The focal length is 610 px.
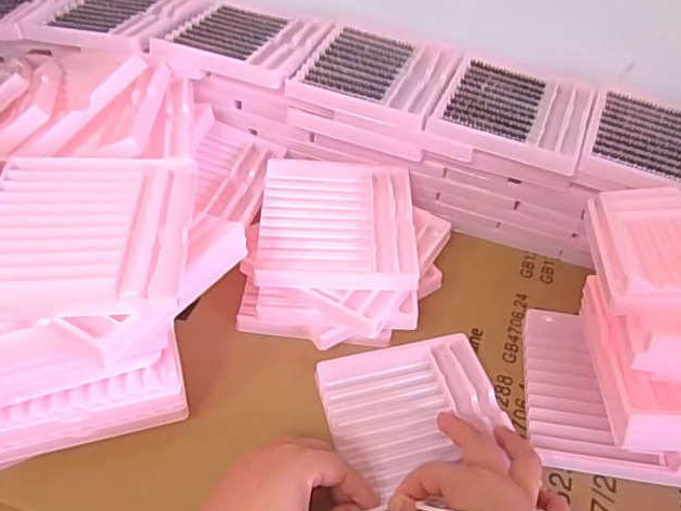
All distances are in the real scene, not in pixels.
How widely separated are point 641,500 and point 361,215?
30.9 cm

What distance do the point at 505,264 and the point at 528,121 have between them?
0.137 m

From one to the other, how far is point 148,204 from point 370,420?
22.7 cm

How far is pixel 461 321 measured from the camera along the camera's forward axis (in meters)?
0.539

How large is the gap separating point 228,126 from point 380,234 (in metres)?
0.209

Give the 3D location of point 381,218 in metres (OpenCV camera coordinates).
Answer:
(0.036, -0.032, 0.531)

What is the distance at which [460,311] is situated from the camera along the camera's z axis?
0.547 m

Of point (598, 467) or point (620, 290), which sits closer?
point (620, 290)

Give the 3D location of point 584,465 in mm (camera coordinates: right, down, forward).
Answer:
(180, 155, 439)

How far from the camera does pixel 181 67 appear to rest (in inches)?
22.98

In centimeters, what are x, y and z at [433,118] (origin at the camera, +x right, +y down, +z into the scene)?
(8.1, -12.0, 53.2)

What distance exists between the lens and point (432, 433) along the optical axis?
453mm

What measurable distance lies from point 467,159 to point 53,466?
1.320ft

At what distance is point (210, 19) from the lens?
2.100ft

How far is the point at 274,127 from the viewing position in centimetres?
61.7

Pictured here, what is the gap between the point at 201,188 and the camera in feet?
1.765

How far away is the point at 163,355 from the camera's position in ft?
1.390

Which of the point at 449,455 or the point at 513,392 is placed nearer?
the point at 449,455

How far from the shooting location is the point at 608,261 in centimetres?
41.7

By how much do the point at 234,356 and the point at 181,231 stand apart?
131 mm

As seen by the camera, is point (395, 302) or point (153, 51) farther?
point (153, 51)

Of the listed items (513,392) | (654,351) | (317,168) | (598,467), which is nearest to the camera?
(654,351)

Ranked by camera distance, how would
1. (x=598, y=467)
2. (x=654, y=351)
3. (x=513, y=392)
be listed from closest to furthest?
(x=654, y=351)
(x=598, y=467)
(x=513, y=392)
